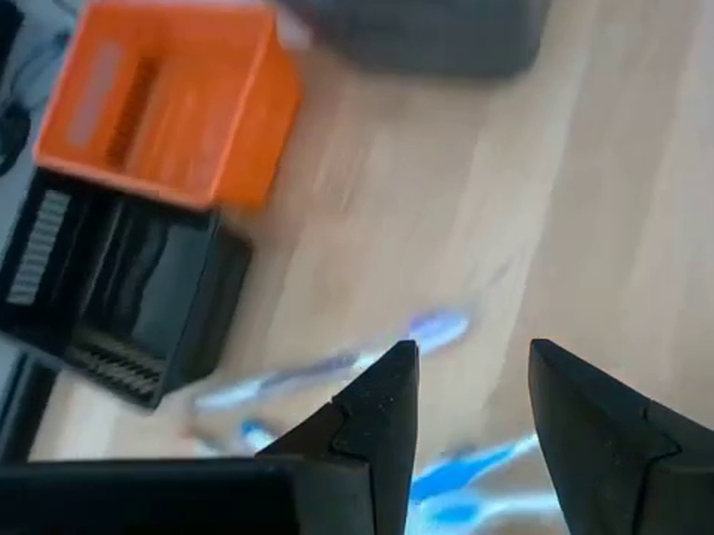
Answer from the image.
**Question:** How far is the orange basket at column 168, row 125 from my fingertips (centimetres)?
**Answer:** 32.1 centimeters.

